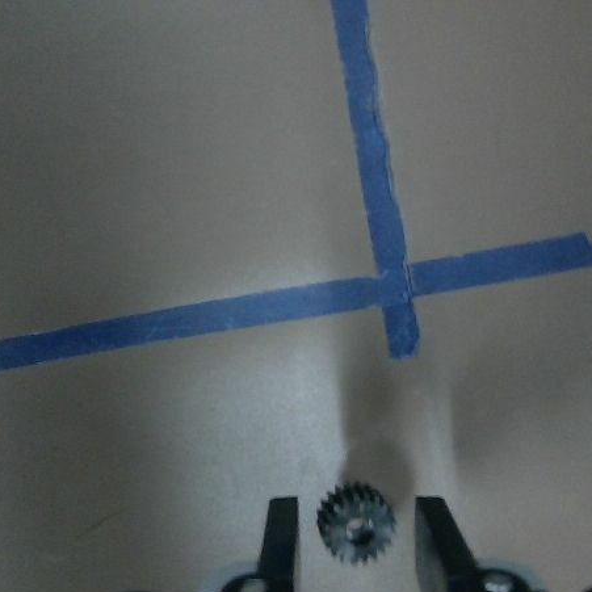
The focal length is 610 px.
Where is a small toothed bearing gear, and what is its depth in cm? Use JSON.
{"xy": [355, 529], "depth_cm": 19.1}
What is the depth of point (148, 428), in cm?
20.2
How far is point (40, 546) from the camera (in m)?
0.215
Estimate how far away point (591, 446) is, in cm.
18.1
